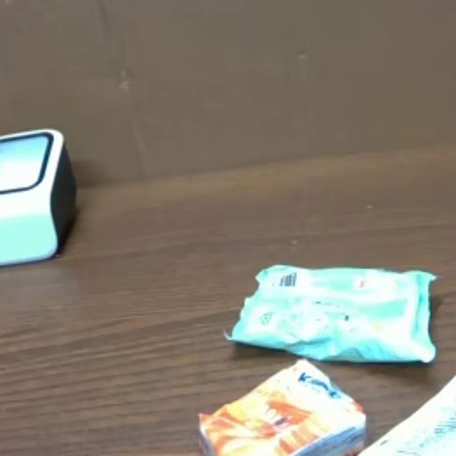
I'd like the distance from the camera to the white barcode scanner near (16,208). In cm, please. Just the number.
51.5
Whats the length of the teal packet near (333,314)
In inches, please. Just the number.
4.6
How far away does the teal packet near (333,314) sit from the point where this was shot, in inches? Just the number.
13.8
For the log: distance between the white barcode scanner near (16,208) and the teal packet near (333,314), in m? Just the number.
0.311
